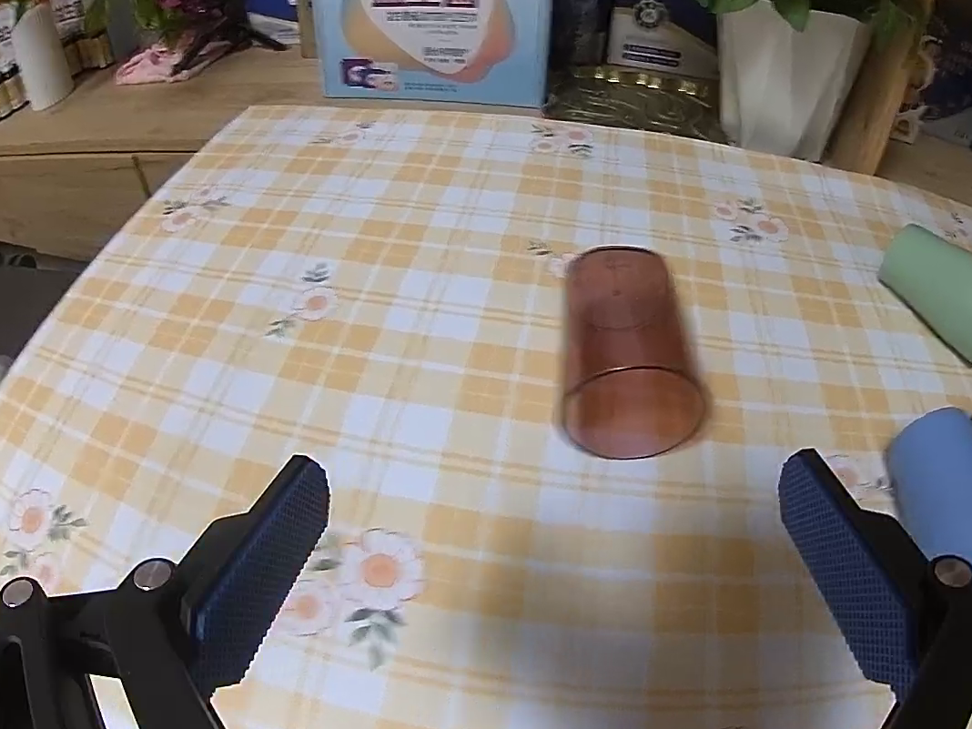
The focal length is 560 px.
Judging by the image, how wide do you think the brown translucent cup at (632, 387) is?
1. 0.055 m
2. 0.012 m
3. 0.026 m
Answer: 1. 0.055 m
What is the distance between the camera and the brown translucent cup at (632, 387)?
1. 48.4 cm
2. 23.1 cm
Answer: 2. 23.1 cm
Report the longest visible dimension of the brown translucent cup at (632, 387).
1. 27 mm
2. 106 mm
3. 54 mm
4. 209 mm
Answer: 2. 106 mm
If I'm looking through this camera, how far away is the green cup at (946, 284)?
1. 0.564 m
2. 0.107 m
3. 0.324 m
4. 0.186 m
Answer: 3. 0.324 m
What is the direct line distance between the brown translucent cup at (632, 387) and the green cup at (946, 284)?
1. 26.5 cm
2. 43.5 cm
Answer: 1. 26.5 cm
